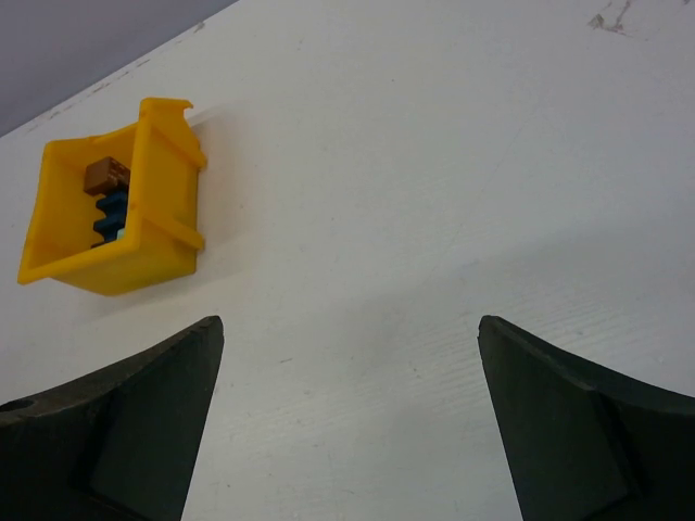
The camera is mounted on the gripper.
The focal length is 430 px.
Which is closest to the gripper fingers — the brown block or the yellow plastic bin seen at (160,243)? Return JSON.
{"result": "yellow plastic bin"}
